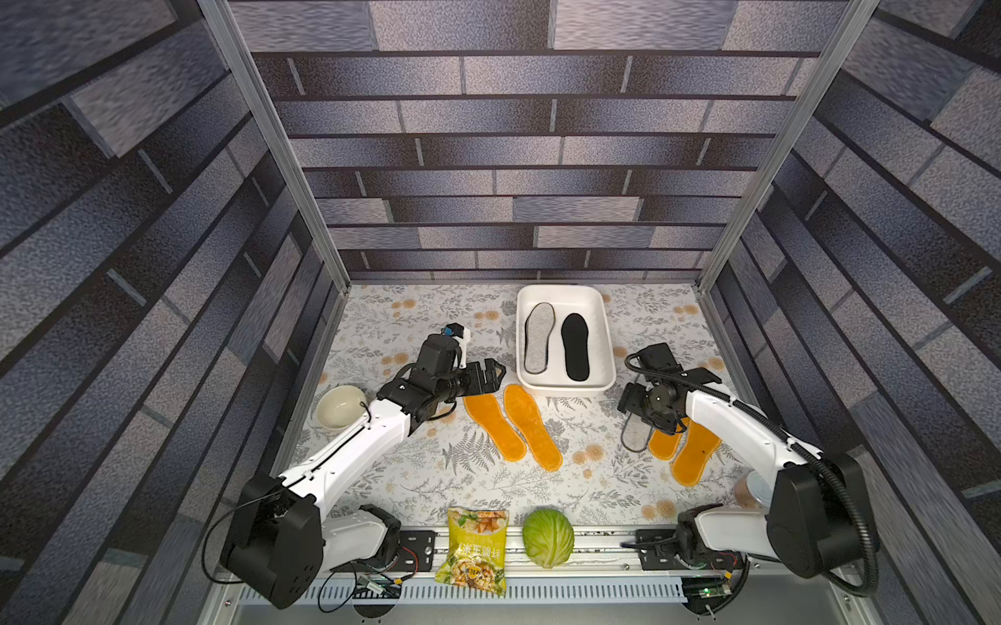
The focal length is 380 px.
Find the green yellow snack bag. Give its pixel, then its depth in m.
(477, 537), 0.730 m
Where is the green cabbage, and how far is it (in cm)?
(547, 537), 70.4 cm
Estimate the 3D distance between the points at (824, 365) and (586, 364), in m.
0.510
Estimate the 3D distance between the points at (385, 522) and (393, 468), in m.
0.216
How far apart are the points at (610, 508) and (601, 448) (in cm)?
13.0
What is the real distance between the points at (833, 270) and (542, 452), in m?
0.726
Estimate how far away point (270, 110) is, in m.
0.846
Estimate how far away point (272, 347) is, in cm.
90.4
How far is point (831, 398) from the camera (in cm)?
78.4
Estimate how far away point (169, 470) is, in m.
0.624
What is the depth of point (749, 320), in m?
1.050
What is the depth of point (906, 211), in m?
0.632
